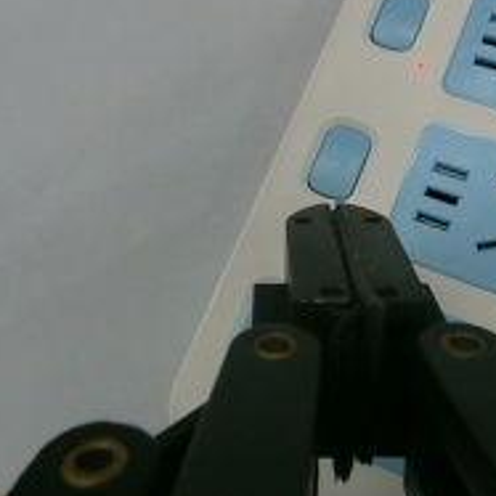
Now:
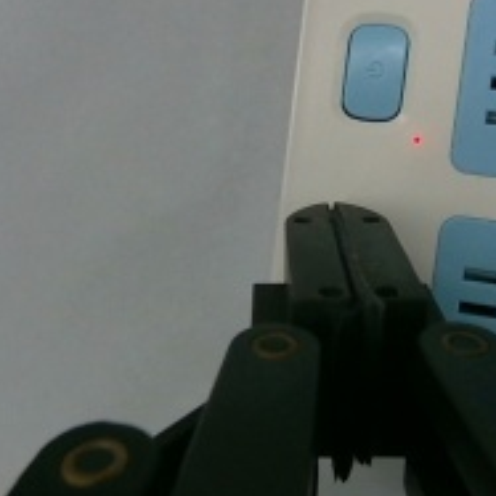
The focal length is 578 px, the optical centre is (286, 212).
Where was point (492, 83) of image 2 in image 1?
[426, 192]
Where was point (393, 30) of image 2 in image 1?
[361, 135]
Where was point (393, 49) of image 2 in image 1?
[358, 148]
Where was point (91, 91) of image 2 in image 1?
[117, 137]
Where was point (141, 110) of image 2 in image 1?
[151, 161]
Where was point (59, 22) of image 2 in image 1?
[112, 81]
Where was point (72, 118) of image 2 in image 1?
[94, 153]
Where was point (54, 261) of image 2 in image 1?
[31, 264]
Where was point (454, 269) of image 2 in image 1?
hidden
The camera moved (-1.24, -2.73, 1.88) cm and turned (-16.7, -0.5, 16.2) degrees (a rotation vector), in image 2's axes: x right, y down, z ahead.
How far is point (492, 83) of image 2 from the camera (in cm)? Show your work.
Same point in image 1: (426, 192)
Lens distortion: small
With the camera's turn undone = (426, 192) rotated by (16.7, 0.5, -16.2) degrees = (404, -24)
Shift in y = -24 - 83 = -107 px
Pixels from centre = -24 - 212 = -236 px
Depth = (focal length · move down - pixels from centre · move ahead) / shift = (578 · (-2.73) - (-236) · 1.88) / (-107) = (-1577.94 - (-443.68)) / (-107) = -1134.26 / (-107) = 10.6 cm
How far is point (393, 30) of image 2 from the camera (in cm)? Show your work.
Same point in image 1: (361, 135)
Lens distortion: small
With the camera's turn undone = (361, 135) rotated by (16.7, 0.5, -16.2) degrees = (321, -68)
Shift in y = -68 - 30 = -98 px
Pixels from centre = -68 - 212 = -280 px
Depth = (focal length · move down - pixels from centre · move ahead) / shift = (578 · (-2.73) - (-280) · 1.88) / (-98) = (-1577.94 - (-526.4)) / (-98) = -1051.54 / (-98) = 10.7 cm
